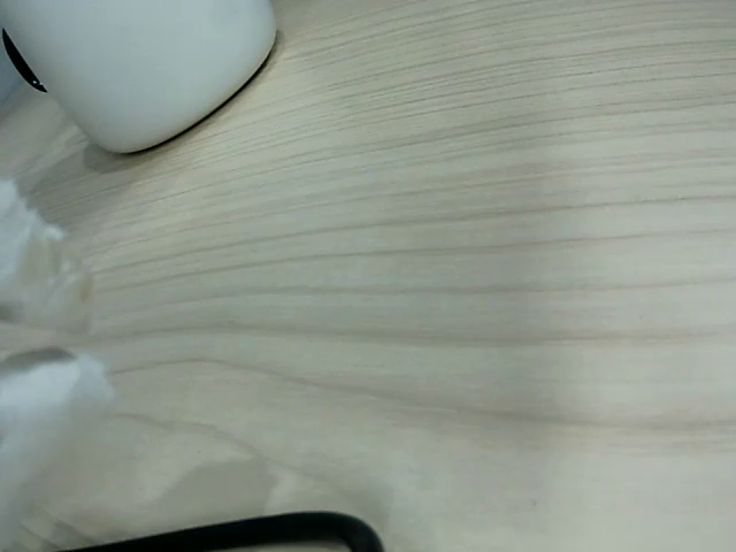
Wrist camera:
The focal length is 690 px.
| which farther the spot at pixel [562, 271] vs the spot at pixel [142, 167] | the spot at pixel [142, 167] |
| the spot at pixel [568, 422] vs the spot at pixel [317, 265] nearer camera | the spot at pixel [568, 422] |
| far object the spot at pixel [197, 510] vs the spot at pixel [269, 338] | the spot at pixel [269, 338] |
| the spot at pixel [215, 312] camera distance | 0.157 meters |
